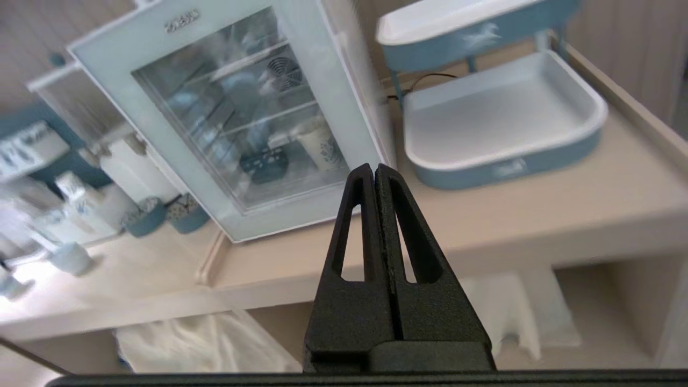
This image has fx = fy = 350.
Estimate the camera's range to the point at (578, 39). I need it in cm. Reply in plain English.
Measured from the camera, the point at (578, 39) is 91.9 cm away.
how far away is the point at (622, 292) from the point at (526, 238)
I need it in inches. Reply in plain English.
Between the point at (526, 238) and the point at (622, 292), the distance is 20.2 in.
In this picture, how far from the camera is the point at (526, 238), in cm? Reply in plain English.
Measured from the camera, the point at (526, 238) is 51.5 cm away.
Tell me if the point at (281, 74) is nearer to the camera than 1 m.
Yes
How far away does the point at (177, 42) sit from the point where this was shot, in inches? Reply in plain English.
From the lens, the point at (177, 42) is about 19.5 in away.
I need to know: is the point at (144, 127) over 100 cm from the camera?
No
